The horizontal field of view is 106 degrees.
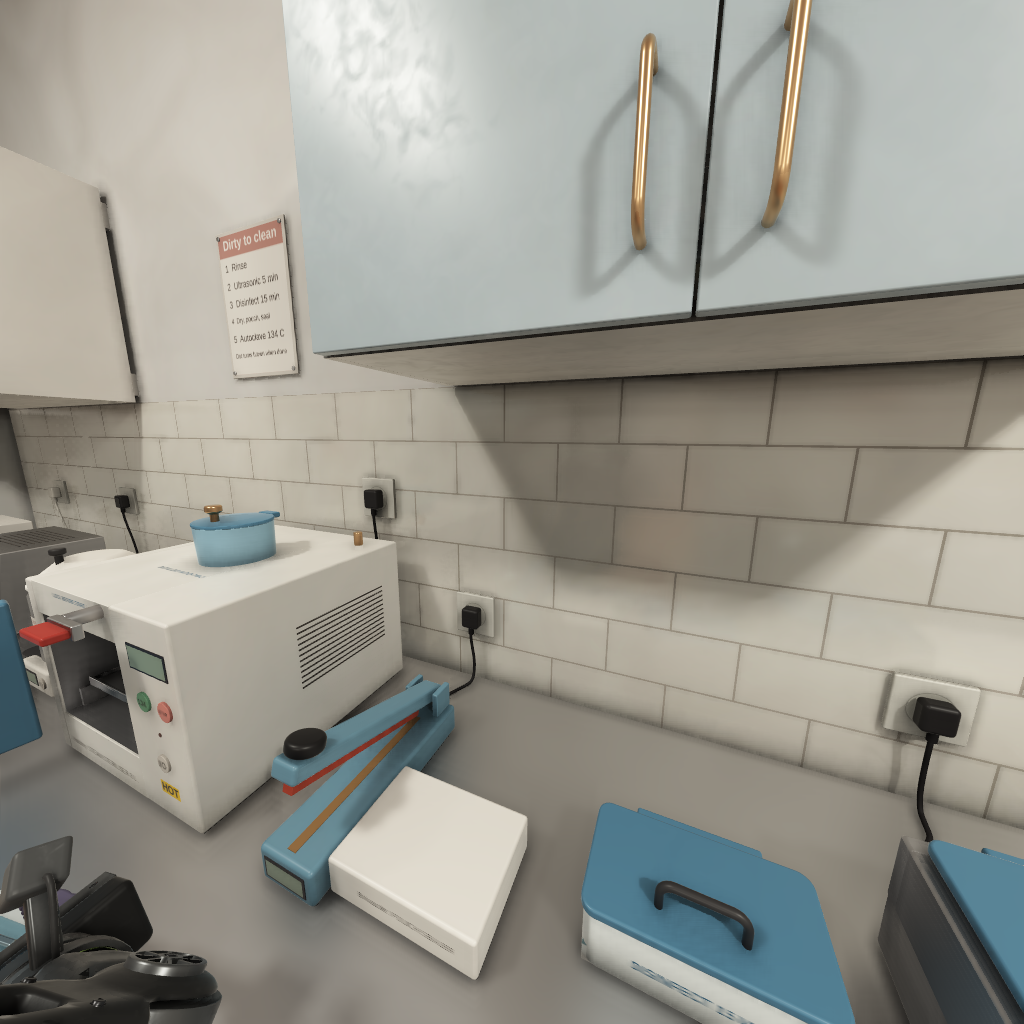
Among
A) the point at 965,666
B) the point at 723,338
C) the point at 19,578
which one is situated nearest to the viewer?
the point at 723,338

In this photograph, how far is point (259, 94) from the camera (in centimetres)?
76.6

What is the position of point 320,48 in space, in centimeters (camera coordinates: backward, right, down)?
(-36.9, -18.5, -44.7)

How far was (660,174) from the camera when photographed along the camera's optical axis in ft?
0.918

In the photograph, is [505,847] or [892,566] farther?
[892,566]

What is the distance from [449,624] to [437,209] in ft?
2.266

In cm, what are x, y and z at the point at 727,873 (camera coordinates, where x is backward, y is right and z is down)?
(-37.6, 21.1, 35.4)

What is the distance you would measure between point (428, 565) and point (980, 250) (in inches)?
30.66

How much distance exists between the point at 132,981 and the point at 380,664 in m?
0.570

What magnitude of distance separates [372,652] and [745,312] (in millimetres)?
742

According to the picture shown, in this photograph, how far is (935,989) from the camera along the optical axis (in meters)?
0.297

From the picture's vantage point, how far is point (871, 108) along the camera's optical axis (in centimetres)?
23.2

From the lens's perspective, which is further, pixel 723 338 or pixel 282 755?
pixel 282 755

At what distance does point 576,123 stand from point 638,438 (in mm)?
383

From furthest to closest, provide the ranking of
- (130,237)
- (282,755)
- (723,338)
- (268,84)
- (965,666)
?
(130,237) → (268,84) → (965,666) → (282,755) → (723,338)

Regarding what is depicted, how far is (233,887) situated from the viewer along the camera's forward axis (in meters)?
0.423

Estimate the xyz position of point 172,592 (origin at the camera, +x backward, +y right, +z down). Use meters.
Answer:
(-0.506, -0.449, 0.106)

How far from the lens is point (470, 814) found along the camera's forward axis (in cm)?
45.4

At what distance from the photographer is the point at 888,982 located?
13.86 inches

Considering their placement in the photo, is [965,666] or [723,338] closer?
[723,338]

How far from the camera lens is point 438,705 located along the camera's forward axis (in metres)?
0.608

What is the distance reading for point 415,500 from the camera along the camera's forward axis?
2.584ft

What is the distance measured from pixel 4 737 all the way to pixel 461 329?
2.758 ft
